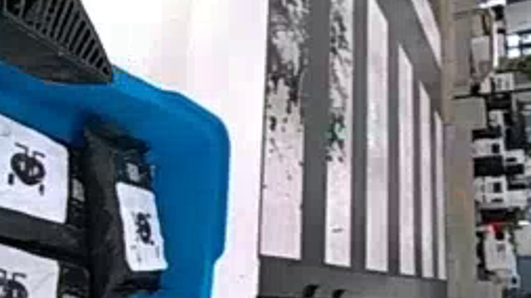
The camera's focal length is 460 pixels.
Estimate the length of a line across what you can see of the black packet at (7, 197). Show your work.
Real size ≈ 7.3 cm
Endpoints: (0, 238), (21, 124)
Apparent size = sqrt((21 - 0)^2 + (238 - 124)^2) = 116 px
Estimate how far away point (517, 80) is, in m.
6.83
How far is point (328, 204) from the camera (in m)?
2.73
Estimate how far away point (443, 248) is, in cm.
612.6
